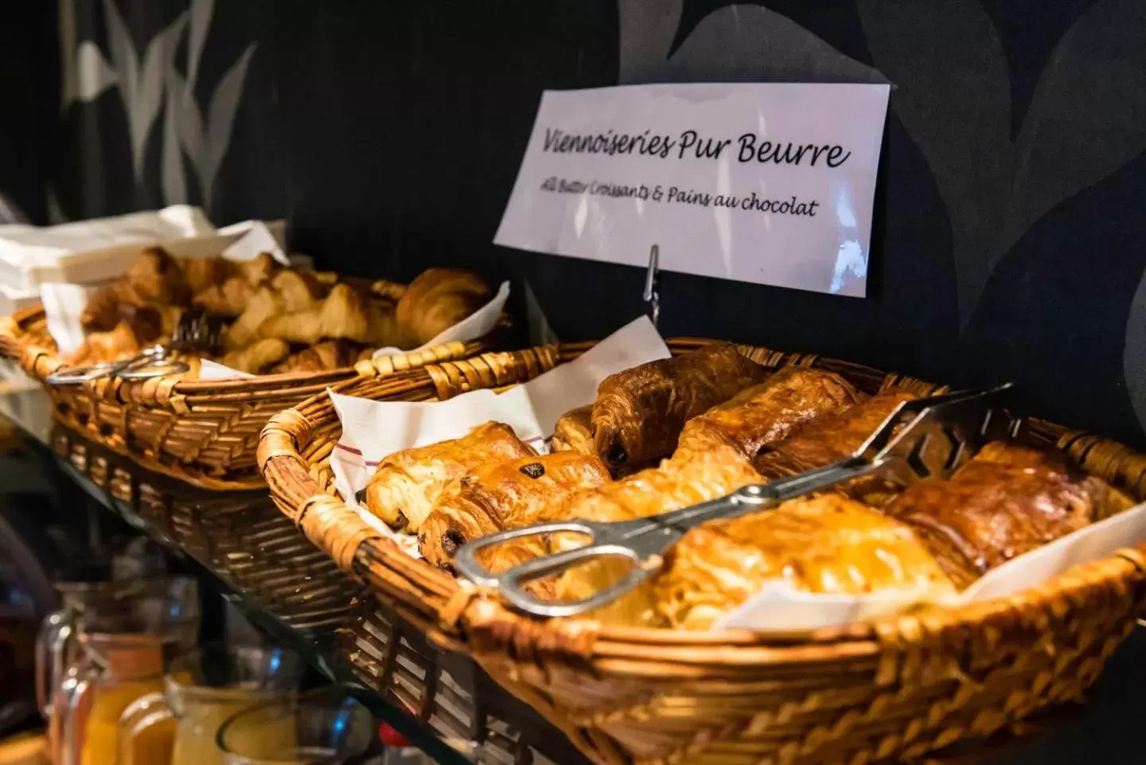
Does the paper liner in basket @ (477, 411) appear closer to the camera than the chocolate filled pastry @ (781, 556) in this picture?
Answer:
no
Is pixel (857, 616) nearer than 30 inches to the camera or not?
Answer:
yes
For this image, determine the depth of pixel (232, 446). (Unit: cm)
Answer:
73.7
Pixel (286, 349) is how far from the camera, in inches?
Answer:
33.5
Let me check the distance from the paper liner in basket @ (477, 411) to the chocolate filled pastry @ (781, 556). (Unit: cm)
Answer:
27.4
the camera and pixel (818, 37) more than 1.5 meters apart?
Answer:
no
